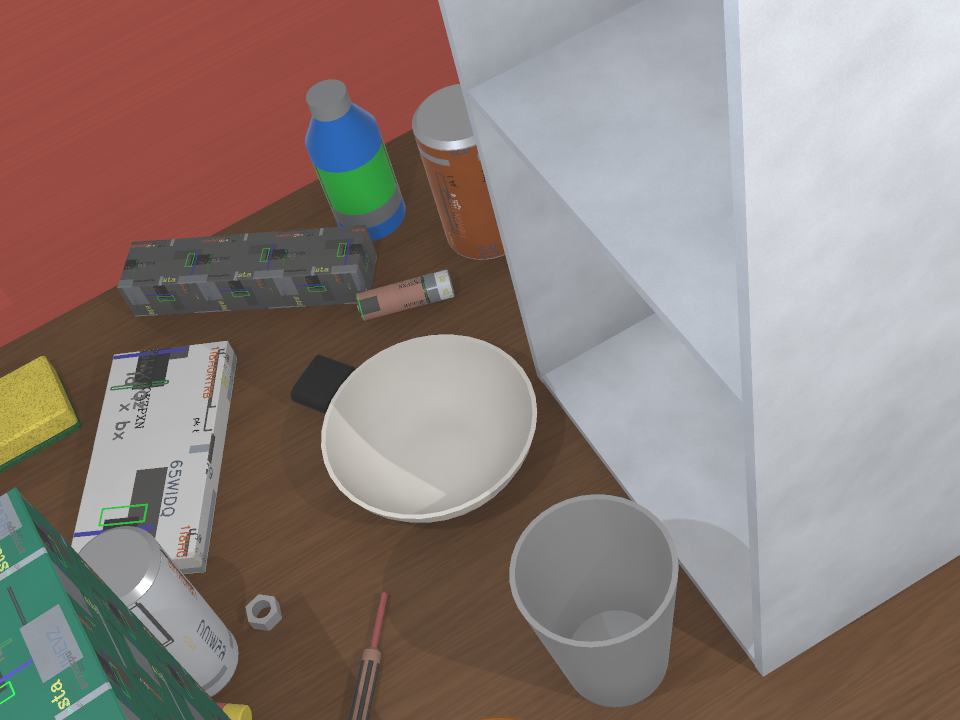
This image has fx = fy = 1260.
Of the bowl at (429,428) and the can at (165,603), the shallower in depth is the can.
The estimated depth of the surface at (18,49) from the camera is 41.6 inches.
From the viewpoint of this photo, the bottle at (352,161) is 36.2 inches away.
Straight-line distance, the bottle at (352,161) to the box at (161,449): 9.7 inches.
